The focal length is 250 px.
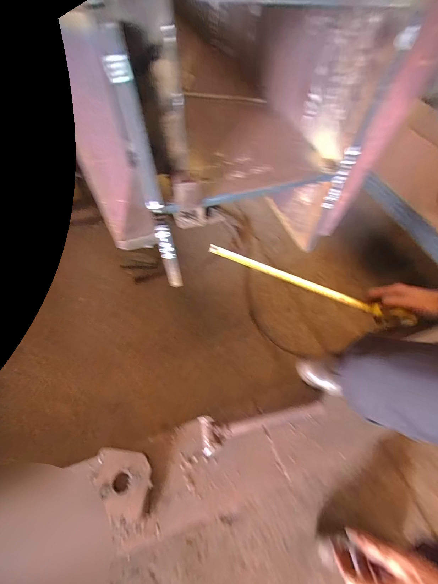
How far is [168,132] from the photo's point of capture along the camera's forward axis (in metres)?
0.382

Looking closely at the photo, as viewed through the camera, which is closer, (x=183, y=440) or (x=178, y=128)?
(x=178, y=128)

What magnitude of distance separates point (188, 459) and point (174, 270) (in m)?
0.475

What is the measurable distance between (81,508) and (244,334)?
1.013 m

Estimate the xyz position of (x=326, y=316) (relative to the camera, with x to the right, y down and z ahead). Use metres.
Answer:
(0.544, 0.125, 1.276)

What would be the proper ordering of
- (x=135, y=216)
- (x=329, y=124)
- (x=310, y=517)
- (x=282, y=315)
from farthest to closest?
1. (x=282, y=315)
2. (x=310, y=517)
3. (x=329, y=124)
4. (x=135, y=216)

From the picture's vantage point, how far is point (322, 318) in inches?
50.22

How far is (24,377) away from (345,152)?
57.29 inches

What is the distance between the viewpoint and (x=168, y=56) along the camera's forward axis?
0.310 meters

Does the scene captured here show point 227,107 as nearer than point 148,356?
Yes

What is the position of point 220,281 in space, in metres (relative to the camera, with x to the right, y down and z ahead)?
(0.011, -0.057, 1.373)

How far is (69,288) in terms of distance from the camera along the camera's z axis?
141.7 centimetres

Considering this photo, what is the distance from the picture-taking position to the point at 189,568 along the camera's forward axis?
2.597ft

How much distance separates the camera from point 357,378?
336 millimetres

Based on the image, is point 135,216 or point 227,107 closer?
point 135,216

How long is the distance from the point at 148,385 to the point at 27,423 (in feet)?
1.601

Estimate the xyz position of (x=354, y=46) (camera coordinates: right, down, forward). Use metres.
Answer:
(0.223, -0.403, 0.414)

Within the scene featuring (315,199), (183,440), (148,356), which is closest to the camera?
(315,199)

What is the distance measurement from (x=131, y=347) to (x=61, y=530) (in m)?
0.721

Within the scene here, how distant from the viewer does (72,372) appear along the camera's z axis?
3.792 feet

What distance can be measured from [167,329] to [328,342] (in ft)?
2.608

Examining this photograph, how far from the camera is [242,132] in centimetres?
76.4

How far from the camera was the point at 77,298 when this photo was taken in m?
1.388
